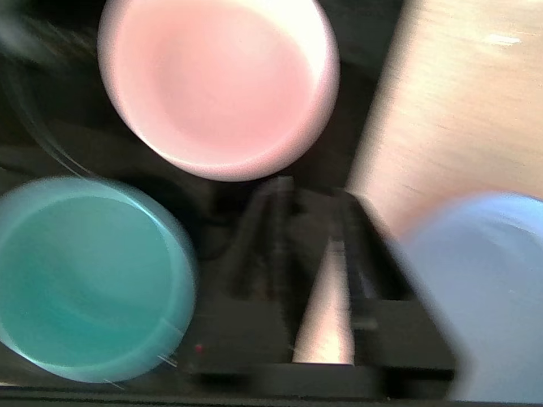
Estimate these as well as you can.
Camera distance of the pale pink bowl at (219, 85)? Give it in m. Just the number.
0.24
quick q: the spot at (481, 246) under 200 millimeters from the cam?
no
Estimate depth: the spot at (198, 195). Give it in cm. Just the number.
26
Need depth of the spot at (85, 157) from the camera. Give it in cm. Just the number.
25
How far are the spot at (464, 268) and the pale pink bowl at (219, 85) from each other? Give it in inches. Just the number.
9
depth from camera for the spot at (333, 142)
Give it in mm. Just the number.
263
